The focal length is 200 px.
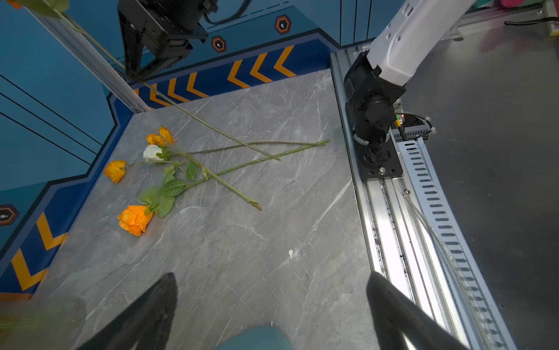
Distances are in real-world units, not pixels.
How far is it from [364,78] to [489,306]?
32.4cm

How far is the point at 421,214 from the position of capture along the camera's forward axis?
313 mm

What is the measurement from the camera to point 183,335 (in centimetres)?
31.9

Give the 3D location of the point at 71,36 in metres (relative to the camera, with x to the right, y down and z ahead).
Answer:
(-0.584, -0.364, 0.567)

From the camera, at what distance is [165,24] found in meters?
0.199

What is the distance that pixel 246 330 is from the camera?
299 mm

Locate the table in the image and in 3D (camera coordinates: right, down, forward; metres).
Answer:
(274, 192), at (0.003, 0.042, 0.407)

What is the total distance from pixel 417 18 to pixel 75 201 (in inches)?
33.28

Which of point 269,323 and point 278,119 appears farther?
point 278,119

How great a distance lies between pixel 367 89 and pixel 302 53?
1.240 feet

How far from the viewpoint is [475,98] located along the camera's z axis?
0.393 metres

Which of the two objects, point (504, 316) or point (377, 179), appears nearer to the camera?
point (504, 316)

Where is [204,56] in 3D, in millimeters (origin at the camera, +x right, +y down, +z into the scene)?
(-214, -337, 619)

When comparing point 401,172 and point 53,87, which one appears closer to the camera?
point 401,172

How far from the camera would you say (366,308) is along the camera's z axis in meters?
0.277

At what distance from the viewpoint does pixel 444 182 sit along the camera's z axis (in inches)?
13.05

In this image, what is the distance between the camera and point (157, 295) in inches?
3.07

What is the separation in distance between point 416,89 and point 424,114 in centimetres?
7.3
